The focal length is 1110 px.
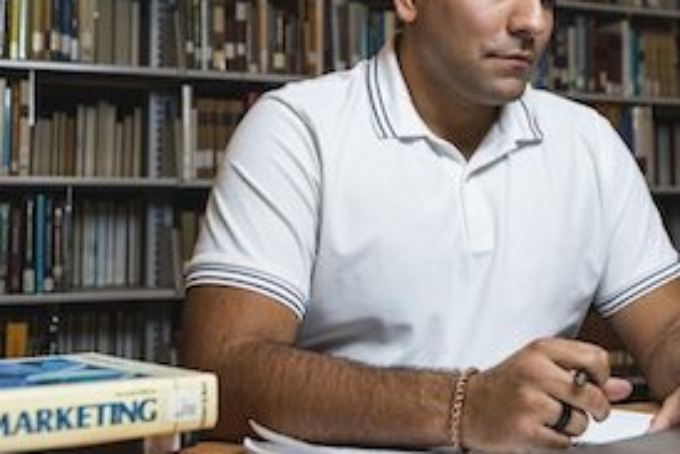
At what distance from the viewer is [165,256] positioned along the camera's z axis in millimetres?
3130

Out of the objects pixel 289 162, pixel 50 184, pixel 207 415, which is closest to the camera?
pixel 207 415

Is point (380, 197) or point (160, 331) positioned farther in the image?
point (160, 331)

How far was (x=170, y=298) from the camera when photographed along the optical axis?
10.2ft

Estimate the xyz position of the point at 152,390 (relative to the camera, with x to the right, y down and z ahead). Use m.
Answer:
(-0.13, 0.11, 0.81)

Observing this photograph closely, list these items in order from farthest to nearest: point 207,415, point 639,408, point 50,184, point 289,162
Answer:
point 50,184 → point 289,162 → point 639,408 → point 207,415

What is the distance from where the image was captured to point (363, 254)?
1409mm

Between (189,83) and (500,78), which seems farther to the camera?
(189,83)

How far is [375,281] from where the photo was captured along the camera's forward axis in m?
1.41

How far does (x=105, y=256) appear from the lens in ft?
10.3

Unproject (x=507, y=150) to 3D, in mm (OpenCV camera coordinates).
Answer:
(228, -105, 1504)

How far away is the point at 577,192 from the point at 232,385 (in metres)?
0.62

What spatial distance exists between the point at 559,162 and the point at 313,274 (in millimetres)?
384

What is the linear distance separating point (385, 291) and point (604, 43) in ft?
7.59

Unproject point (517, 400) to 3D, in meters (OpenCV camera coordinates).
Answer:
(0.14, 0.14, 0.87)

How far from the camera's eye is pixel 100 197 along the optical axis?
3147 mm

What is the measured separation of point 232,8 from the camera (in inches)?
123

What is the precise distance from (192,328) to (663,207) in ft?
9.13

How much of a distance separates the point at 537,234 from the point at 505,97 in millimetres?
189

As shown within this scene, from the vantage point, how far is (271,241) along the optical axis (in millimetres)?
1331

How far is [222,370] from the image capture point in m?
1.16

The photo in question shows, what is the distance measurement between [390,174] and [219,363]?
0.38 m

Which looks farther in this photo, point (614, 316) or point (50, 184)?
point (50, 184)
